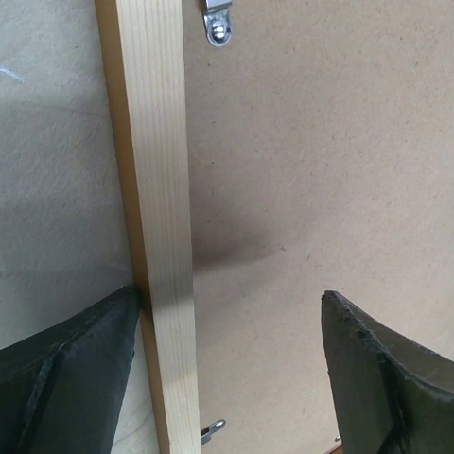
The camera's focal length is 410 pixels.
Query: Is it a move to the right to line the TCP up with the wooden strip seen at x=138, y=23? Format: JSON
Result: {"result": false}
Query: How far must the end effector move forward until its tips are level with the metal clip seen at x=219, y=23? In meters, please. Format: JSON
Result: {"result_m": 0.039}
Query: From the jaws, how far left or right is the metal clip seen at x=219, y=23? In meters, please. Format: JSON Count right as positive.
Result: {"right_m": -0.001}
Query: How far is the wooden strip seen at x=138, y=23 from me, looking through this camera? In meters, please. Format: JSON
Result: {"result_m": 0.097}
